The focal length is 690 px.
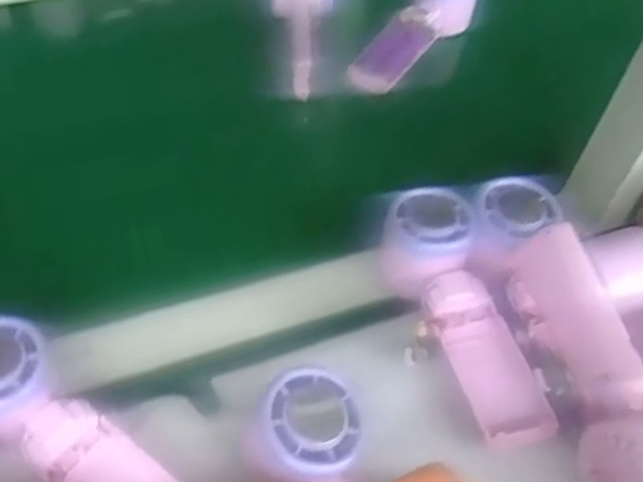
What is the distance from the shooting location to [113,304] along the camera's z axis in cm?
87.2

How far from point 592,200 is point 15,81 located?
59.6 centimetres

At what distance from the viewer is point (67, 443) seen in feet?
1.16

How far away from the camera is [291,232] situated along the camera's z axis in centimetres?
90.3

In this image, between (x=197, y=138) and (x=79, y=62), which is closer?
(x=79, y=62)

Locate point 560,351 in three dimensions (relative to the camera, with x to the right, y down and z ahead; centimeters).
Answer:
(13.7, 6.4, 40.6)

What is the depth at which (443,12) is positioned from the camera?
0.65 meters

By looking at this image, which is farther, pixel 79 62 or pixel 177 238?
pixel 177 238

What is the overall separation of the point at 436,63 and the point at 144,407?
48.4 centimetres

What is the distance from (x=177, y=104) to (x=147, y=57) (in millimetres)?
67

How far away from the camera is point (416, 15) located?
2.114 ft

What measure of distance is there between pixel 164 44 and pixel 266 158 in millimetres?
188

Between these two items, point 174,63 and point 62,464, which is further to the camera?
point 174,63

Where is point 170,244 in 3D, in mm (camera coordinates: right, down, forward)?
(-200, 5, 893)

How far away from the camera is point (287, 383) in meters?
0.34

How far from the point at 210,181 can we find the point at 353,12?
10.67 inches

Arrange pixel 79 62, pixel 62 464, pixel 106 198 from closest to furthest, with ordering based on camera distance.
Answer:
pixel 62 464 → pixel 79 62 → pixel 106 198

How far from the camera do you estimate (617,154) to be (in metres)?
0.47

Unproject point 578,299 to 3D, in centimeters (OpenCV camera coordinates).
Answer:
(14.6, 3.4, 40.3)

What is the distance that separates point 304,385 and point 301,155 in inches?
22.06

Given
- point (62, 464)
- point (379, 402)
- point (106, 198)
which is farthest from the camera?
point (106, 198)

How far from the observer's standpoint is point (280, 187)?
2.931 ft

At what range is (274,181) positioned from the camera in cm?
89.1
